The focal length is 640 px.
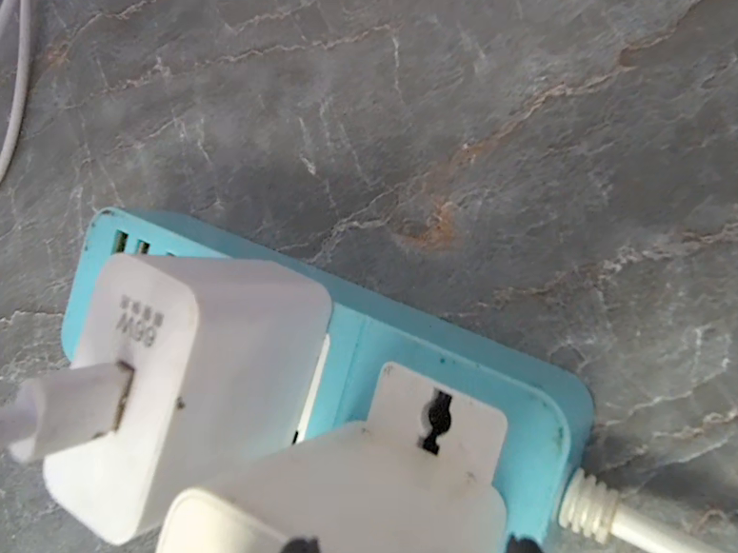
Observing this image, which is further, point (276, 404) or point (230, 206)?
point (230, 206)

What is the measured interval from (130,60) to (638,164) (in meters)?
0.187

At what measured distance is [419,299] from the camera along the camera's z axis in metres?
0.189

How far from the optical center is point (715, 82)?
0.501 ft

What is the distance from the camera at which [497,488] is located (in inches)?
5.68

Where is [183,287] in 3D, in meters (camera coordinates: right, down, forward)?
(-0.036, 0.001, 0.130)

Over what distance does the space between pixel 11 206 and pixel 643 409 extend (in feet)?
0.821

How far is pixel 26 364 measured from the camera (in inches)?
10.44

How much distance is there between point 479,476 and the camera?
0.474ft

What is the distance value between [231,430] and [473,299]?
2.92 inches

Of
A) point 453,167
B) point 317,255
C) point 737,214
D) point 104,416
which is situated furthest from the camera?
point 317,255

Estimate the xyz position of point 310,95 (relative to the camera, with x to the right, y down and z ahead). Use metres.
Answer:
(-0.018, -0.056, 0.207)

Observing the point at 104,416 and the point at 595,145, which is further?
the point at 595,145

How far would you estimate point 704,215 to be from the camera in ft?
0.506

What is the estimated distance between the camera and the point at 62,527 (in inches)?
10.00

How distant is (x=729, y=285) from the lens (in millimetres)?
152

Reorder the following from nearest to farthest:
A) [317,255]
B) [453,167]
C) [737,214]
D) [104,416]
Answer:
[104,416], [737,214], [453,167], [317,255]

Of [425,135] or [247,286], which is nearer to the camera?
[247,286]

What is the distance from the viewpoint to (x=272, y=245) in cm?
21.3

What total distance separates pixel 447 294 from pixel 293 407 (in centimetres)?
5.3

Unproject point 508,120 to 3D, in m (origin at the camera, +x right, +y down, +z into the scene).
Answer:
(0.040, -0.042, 0.177)
